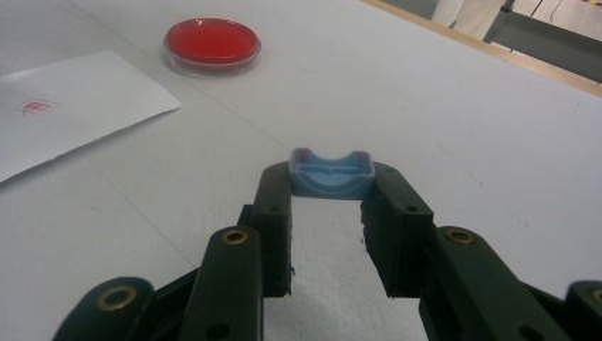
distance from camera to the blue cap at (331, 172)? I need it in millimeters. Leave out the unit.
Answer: 82
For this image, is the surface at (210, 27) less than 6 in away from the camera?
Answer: No.
